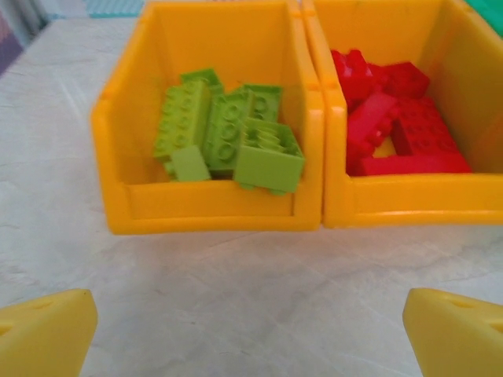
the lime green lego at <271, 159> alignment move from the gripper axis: right by 0.01 meters; up by 0.02 meters
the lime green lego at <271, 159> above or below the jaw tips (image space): above
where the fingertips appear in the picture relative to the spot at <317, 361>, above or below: above
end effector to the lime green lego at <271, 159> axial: 0.07 meters
